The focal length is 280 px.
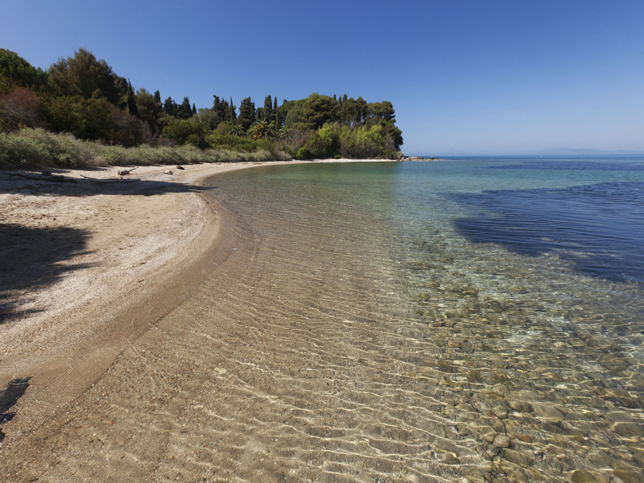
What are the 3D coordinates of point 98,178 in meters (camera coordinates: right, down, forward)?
(-13.44, -3.79, 16.36)

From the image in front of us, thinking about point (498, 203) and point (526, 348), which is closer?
point (526, 348)

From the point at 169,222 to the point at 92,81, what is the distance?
4120 cm

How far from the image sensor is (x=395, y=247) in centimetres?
843

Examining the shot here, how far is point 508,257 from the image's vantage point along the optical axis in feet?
25.7

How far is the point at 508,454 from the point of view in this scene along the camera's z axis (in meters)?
2.73

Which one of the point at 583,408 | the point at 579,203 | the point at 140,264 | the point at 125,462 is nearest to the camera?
the point at 125,462

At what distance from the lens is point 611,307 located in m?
5.38

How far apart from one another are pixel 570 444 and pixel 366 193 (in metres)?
17.8

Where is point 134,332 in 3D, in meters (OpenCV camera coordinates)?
(-2.72, 1.32, 3.98)

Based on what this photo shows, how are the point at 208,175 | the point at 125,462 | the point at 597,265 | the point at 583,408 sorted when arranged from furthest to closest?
the point at 208,175 > the point at 597,265 > the point at 583,408 > the point at 125,462

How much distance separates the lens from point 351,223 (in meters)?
11.2

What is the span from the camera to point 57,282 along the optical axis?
4890 millimetres

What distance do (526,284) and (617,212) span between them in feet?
42.9

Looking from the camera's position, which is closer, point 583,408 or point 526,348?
point 583,408

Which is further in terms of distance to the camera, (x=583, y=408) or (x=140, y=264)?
(x=140, y=264)

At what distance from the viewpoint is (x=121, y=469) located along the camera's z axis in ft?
7.43

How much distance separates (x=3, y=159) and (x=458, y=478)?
69.8 ft

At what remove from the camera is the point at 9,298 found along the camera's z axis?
4.25 m

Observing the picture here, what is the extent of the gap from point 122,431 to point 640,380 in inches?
242

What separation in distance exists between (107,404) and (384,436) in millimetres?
2880

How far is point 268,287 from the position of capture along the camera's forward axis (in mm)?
5667

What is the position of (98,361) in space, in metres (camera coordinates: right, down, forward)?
(-2.77, 1.49, 3.38)
